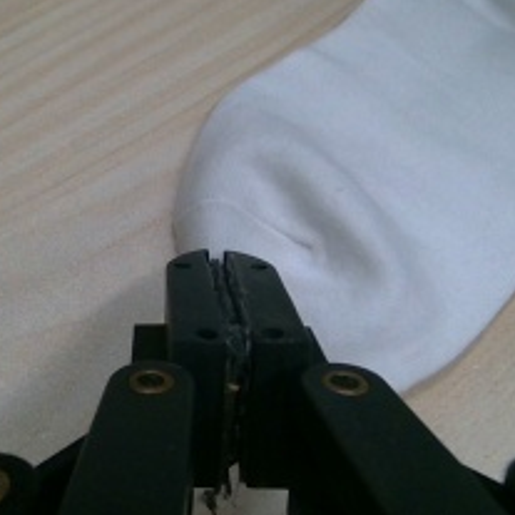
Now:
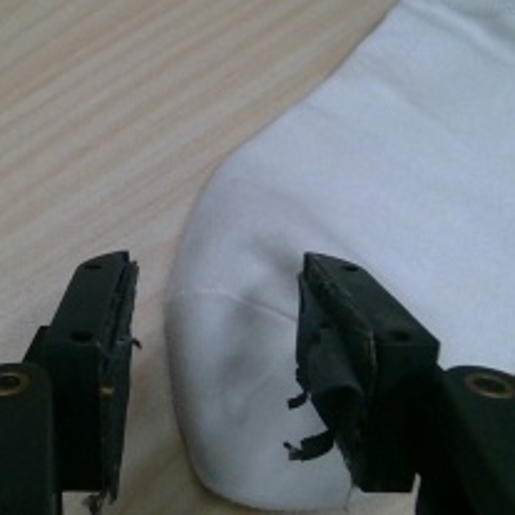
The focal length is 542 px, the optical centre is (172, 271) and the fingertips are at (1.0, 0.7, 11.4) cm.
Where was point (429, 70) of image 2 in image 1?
[431, 28]
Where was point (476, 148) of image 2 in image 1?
[472, 103]
